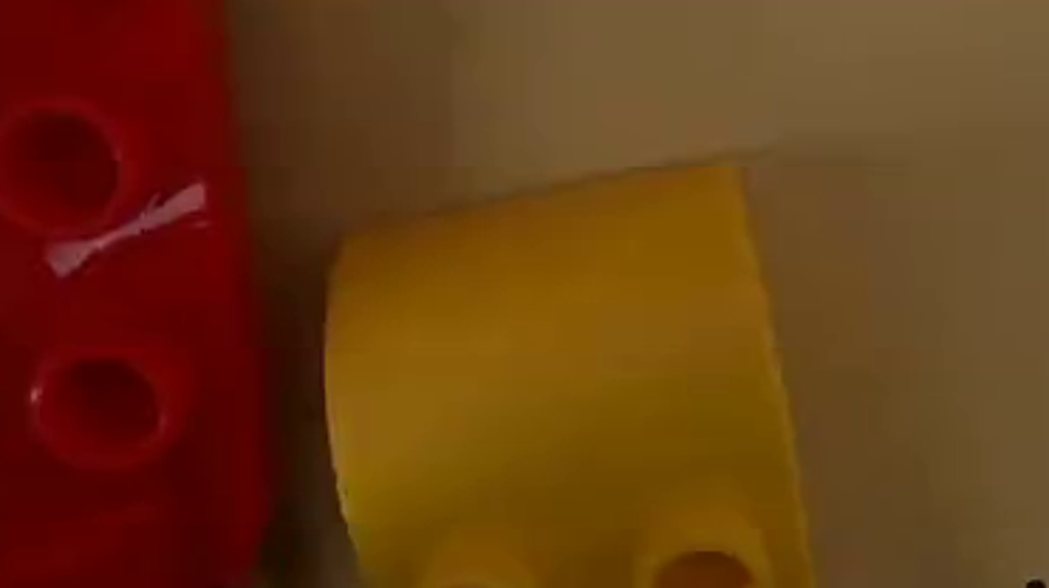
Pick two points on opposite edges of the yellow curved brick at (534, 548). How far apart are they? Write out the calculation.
Actual size ≈ 3.2 cm
Opposite edges: (366, 578), (797, 503)
Apparent size = √((797 - 366)² + (578 - 503)²) = 437 px
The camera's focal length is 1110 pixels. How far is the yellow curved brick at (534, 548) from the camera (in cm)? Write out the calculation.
Depth = focal length · actual size / apparent size = 1110 · 3.2 / 437 = 8.1 cm
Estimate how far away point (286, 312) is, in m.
0.09
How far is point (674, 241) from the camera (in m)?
0.08
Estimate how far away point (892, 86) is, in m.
0.09
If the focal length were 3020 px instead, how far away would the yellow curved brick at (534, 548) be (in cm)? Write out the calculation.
Depth = focal length · actual size / apparent size = 3020 · 3.2 / 437 = 22.1 cm
